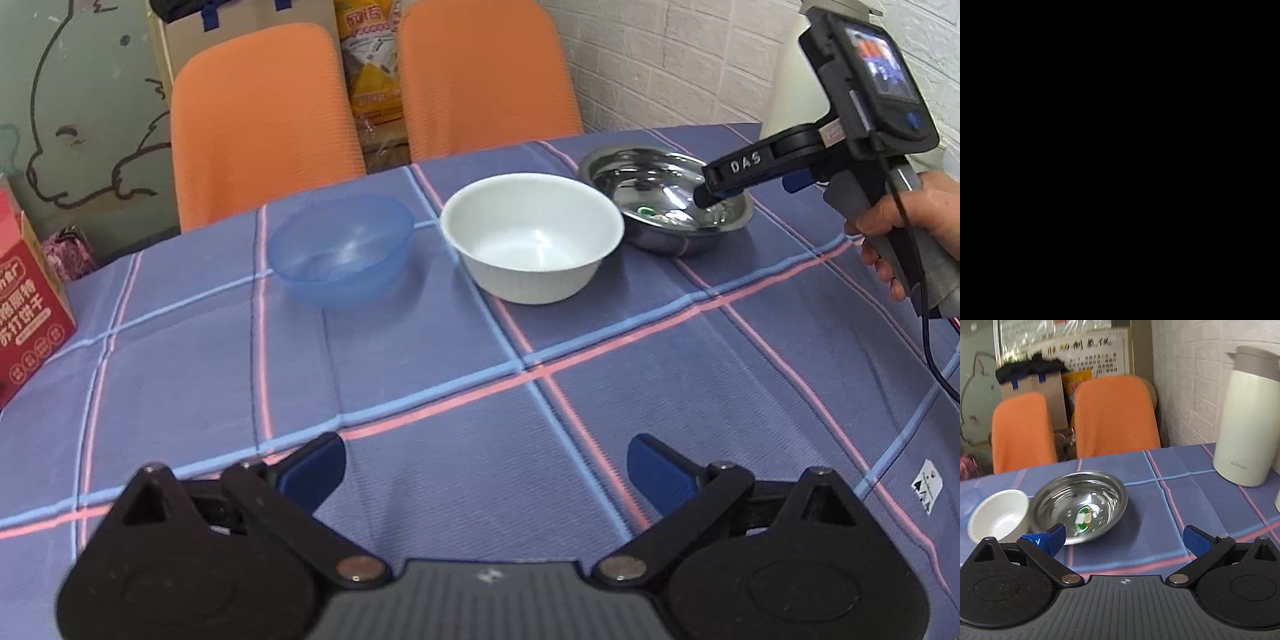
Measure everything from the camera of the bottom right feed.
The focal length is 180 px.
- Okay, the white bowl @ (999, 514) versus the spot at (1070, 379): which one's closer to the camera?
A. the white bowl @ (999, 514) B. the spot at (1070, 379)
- A
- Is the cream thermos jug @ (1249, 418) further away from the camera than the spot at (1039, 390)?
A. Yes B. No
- B
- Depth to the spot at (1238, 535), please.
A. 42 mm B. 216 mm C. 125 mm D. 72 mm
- B
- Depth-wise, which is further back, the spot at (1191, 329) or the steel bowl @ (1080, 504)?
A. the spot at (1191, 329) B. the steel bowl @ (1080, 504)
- A
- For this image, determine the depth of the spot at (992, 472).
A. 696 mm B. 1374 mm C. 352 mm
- B
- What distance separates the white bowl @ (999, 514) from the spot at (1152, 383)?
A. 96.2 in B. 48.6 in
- B
